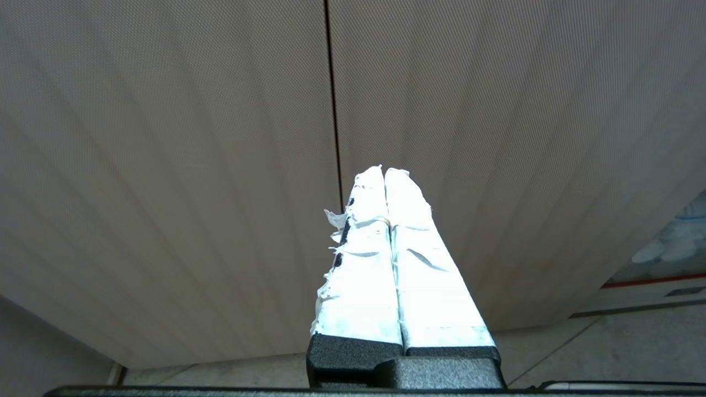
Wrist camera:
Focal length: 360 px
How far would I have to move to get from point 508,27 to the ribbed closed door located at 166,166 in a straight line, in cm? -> I'd say 28.6 centimetres.
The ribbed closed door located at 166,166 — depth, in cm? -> About 30.5 centimetres from the camera.
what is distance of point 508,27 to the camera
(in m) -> Estimated at 0.242 metres.
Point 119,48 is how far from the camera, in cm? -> Maybe 22.8 centimetres.
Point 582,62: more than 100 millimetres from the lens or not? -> yes
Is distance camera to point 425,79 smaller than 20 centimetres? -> no
